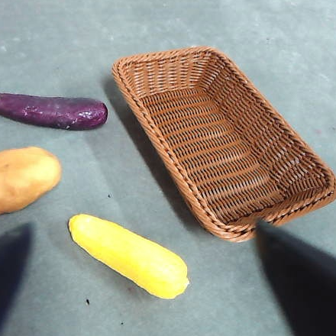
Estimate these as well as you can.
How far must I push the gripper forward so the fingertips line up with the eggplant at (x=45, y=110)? 0.321 metres
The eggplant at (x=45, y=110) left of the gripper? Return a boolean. True
